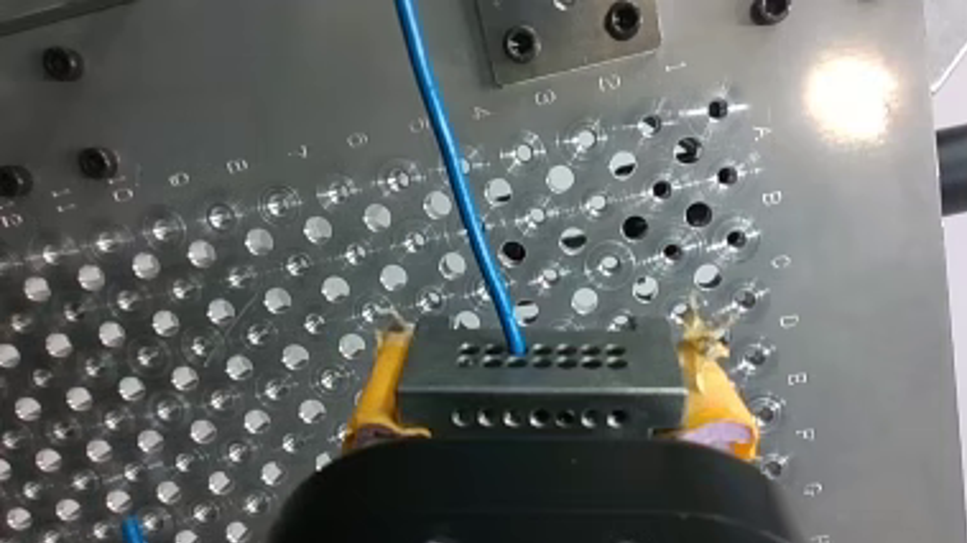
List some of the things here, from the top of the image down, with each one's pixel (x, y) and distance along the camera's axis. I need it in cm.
- black screw: [521, 44], 22.9 cm
- black screw: [59, 62], 23.8 cm
- black screw: [100, 164], 24.5 cm

